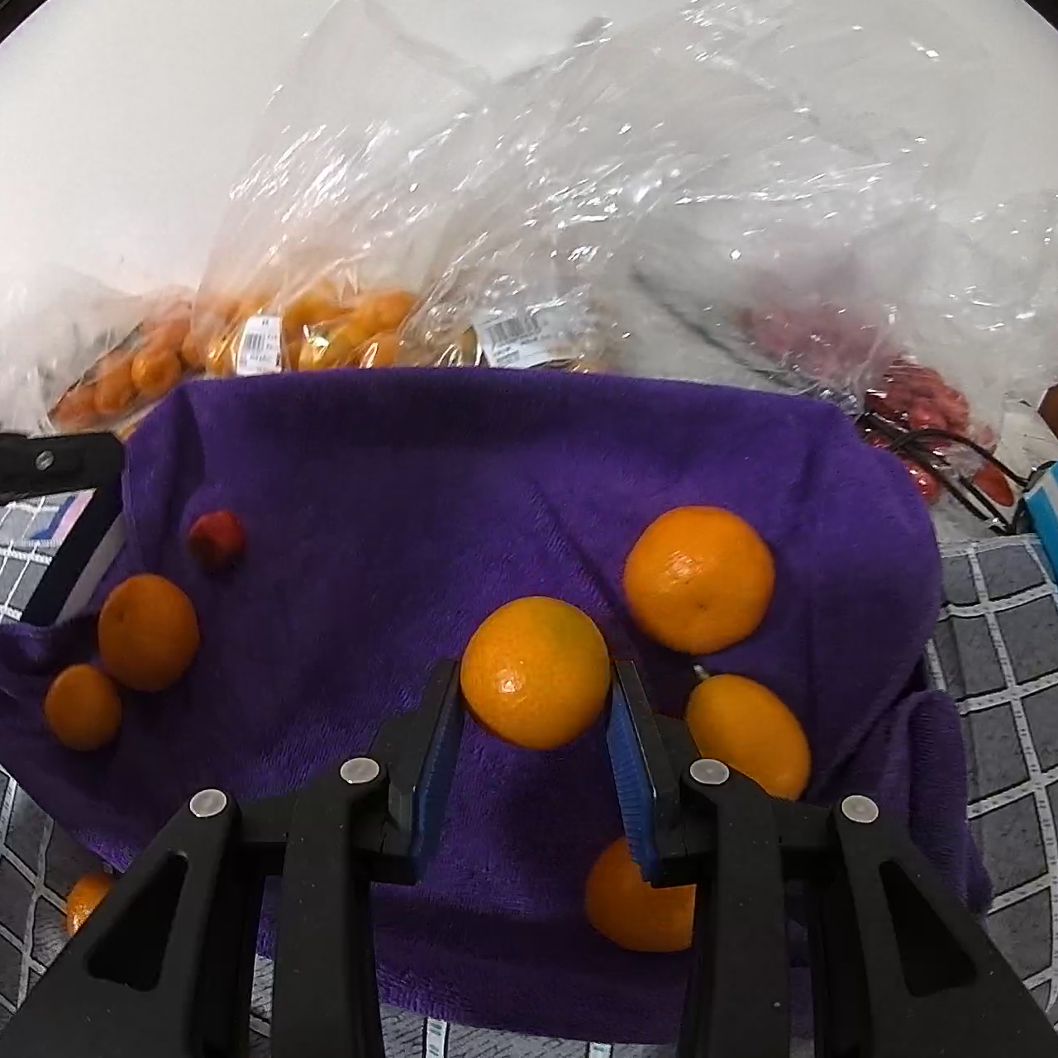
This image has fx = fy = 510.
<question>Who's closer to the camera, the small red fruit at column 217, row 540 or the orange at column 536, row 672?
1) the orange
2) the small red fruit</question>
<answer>1) the orange</answer>
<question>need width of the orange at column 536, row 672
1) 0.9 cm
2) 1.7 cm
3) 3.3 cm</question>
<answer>3) 3.3 cm</answer>
